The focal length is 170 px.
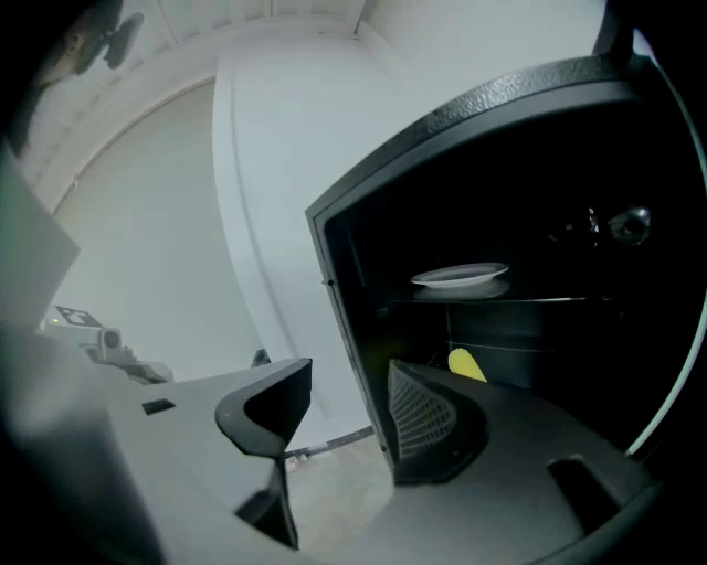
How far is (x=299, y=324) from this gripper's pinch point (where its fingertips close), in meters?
0.574

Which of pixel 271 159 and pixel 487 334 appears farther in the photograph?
pixel 271 159

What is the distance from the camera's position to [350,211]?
0.179 metres

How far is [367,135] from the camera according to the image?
2.090 ft

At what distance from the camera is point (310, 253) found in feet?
2.036

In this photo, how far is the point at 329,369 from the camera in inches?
26.48

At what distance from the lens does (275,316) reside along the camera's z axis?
59.7cm

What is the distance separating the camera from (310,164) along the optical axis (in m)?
0.592

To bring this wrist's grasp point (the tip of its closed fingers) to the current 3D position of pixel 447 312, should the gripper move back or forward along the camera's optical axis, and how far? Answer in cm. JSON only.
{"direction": "forward", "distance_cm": 30.9}

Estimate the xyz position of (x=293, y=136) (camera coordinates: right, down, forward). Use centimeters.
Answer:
(-25.7, -60.8, 56.0)

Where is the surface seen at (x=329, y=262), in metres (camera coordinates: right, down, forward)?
(-0.032, -0.022, 0.220)

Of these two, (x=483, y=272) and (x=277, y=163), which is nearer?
(x=483, y=272)

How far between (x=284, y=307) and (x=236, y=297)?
376mm

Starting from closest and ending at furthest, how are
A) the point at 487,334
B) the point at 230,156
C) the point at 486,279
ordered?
the point at 486,279
the point at 487,334
the point at 230,156

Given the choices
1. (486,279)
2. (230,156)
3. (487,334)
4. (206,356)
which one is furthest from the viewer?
(206,356)

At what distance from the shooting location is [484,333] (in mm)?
350

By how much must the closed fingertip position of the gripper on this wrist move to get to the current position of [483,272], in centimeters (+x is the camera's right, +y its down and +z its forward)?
(21.9, -6.4, 12.8)

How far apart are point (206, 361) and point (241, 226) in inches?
32.68

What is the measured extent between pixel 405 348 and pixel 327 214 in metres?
0.275

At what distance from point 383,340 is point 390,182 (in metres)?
0.233

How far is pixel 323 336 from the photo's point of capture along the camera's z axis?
655mm

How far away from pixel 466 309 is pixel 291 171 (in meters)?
0.764

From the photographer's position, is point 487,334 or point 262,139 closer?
point 487,334

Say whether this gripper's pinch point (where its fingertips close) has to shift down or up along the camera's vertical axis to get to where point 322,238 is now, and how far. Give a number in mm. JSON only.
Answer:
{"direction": "up", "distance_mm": 107}

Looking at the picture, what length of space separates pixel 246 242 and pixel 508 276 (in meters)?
0.740

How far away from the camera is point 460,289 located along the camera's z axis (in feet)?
0.779

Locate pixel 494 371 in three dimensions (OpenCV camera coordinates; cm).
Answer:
(37.5, 24.8, 33.4)
